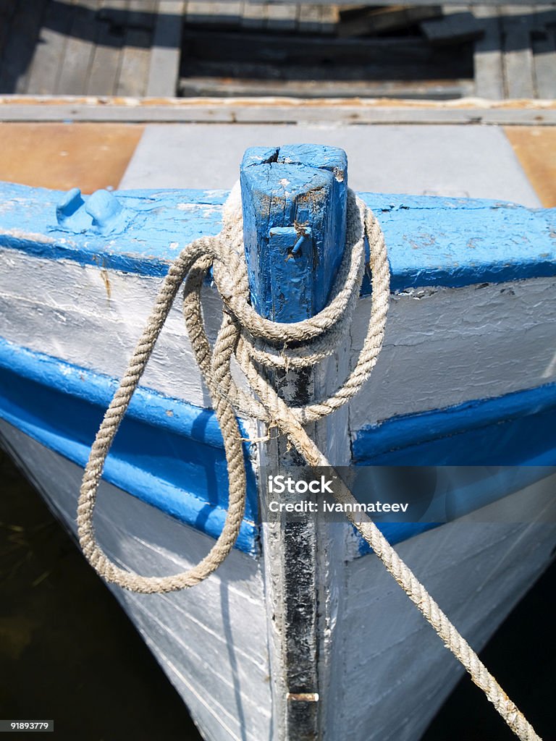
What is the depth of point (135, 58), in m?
4.07
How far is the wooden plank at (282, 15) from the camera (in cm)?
431.6
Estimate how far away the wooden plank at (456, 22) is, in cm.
414.8
